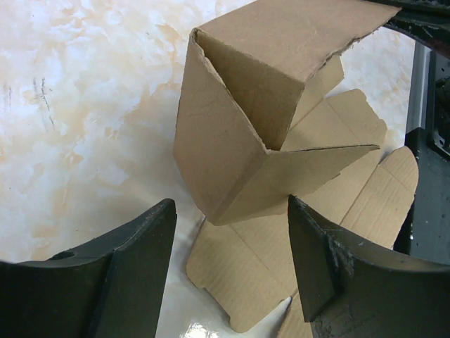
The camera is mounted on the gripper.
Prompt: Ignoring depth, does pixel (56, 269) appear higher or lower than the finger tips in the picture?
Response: lower

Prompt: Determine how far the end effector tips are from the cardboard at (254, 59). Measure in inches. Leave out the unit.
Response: 3

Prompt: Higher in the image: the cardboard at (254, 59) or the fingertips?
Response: the cardboard at (254, 59)

